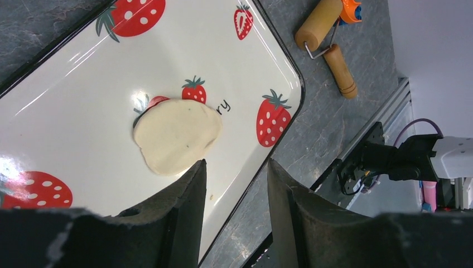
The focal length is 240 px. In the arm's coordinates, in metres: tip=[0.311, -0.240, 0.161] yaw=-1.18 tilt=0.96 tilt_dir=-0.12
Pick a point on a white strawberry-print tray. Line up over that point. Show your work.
White strawberry-print tray: at (162, 49)
Going straight down, the gripper lands at: (161, 142)
Gap right in the image ≈ 0.002 m
Gap up in the image ≈ 0.101 m
Image right, in the arm's axes = (cos(yaw), sin(yaw)) = (cos(-1.18), sin(-1.18)) = (0.381, -0.925)
Image up, in the arm's axes = (-sin(yaw), cos(yaw)) = (0.925, 0.381)
Move = gap right × image right + gap up × image up = 0.002 × (0.381, -0.925) + 0.101 × (0.925, 0.381) = (0.094, 0.037) m
New position = tip + move = (0.311, -0.240) + (0.094, 0.037) = (0.405, -0.203) m
Length of the move = √(0.094² + 0.037²) = 0.101 m
Lined up before moving (within 0.02 m)? 0.101 ≥ 0.02, so no
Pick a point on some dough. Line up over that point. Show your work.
Dough: at (178, 128)
Going straight down, the gripper lands at: (161, 142)
Gap right in the image ≈ 0.019 m
Gap up in the image ≈ 0.015 m
Image right, in the arm's axes = (cos(yaw), sin(yaw)) = (cos(-1.18), sin(-1.18)) = (0.381, -0.925)
Image up, in the arm's axes = (-sin(yaw), cos(yaw)) = (0.925, 0.381)
Move = gap right × image right + gap up × image up = 0.019 × (0.381, -0.925) + 0.015 × (0.925, 0.381) = (0.021, -0.012) m
New position = tip + move = (0.311, -0.240) + (0.021, -0.012) = (0.332, -0.252) m
Length of the move = √(0.021² + (-0.012)²) = 0.024 m
Lined up before moving (within 0.02 m)? 0.024 ≥ 0.02, so no
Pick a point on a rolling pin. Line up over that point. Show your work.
Rolling pin: at (312, 32)
Going straight down, the gripper lands at: (161, 142)
Gap right in the image ≈ 0.218 m
Gap up in the image ≈ 0.154 m
Image right, in the arm's axes = (cos(yaw), sin(yaw)) = (cos(-1.18), sin(-1.18)) = (0.381, -0.925)
Image up, in the arm's axes = (-sin(yaw), cos(yaw)) = (0.925, 0.381)
Move = gap right × image right + gap up × image up = 0.218 × (0.381, -0.925) + 0.154 × (0.925, 0.381) = (0.226, -0.143) m
New position = tip + move = (0.311, -0.240) + (0.226, -0.143) = (0.537, -0.383) m
Length of the move = √(0.226² + (-0.143)²) = 0.267 m
Lined up before moving (within 0.02 m)? 0.267 ≥ 0.02, so no
